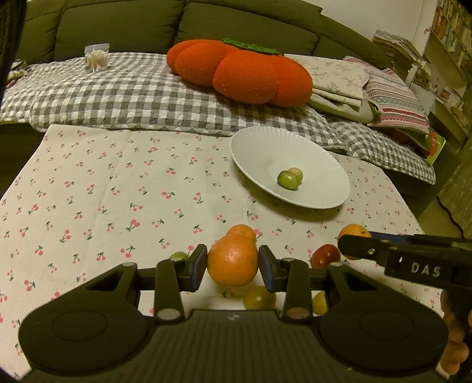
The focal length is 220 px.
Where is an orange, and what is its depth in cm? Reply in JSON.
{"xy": [232, 260], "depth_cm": 13.9}
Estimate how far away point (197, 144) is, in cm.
37.6
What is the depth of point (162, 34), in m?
0.655
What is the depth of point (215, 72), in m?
0.372
